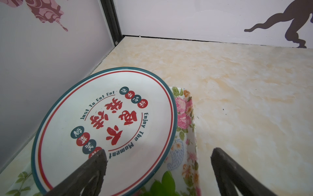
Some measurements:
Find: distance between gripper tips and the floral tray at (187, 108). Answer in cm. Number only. 11.1
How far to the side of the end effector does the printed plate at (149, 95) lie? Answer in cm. 1.5 left
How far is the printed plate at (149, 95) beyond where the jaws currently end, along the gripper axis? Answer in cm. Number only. 11.0
